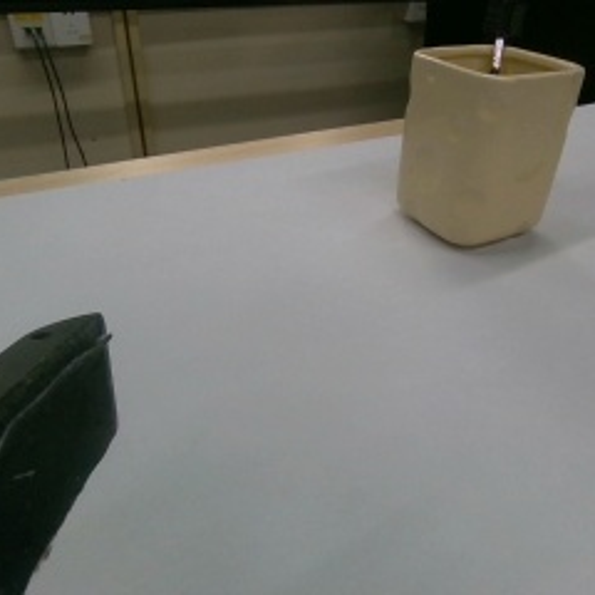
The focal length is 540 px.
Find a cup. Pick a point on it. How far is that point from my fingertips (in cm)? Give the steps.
Where the fingertips would meet: pixel (358, 333), depth ≈ 11.4 cm
Cup: pixel (484, 142), depth ≈ 30.4 cm
Ahead = object depth - fingertip depth = 30.4 - 11.4 = 19.0 cm
Right of the fingertips ≈ 8.7 cm
Down from the fingertips ≈ -9.6 cm
Straight-line distance = sqrt(ahead^2 + right^2 + down^2) = sqrt(19.0^2 + 8.7^2 + (-9.6)^2) = 23.0 cm
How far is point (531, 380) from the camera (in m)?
0.25
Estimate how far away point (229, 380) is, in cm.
24.4
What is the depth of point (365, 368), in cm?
25.4
